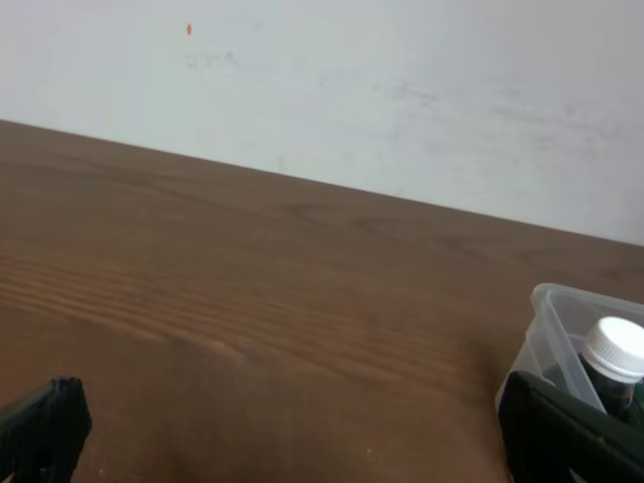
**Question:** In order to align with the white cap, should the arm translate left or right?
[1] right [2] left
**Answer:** [1] right

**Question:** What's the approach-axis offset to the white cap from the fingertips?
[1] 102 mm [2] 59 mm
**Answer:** [1] 102 mm

